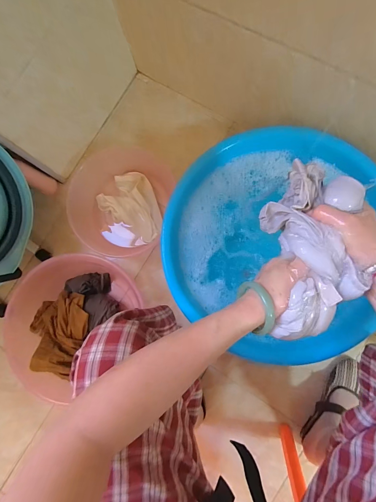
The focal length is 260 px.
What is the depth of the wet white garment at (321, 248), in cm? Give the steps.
Edges: (296, 158), (306, 337)
Physical size ~ 22.9 cm
Size in the image = sqrt((306 - 296)**2 + (337 - 158)**2) = 179 px
Depth = focal length * physical size / size in the image = 260 * 22.9 / 179 = 33.3 cm
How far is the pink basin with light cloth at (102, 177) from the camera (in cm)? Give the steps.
Edges: (65, 188), (174, 188)
Physical size ~ 30.0 cm
Size in the image = 174 - 65 = 109 px
Depth = focal length * physical size / size in the image = 260 * 30.0 / 109 = 71.6 cm
